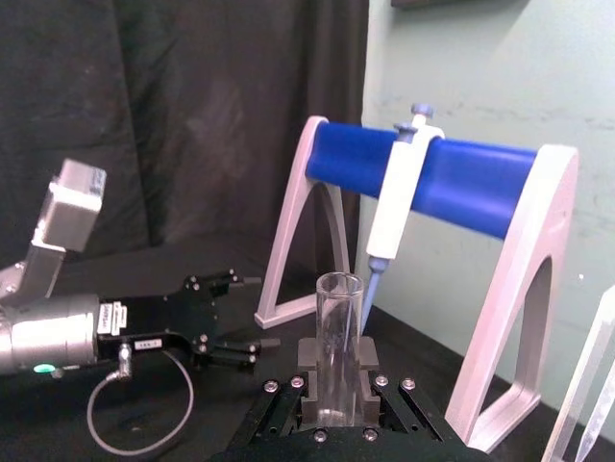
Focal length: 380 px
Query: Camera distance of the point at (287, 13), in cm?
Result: 72.7 cm
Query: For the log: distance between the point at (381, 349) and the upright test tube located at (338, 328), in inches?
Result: 14.8 in
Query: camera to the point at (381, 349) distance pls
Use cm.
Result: 48.8 cm
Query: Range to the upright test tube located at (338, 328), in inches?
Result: 5.5 in
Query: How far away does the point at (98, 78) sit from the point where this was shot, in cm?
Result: 58.3 cm
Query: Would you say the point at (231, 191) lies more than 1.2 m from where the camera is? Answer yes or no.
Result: no
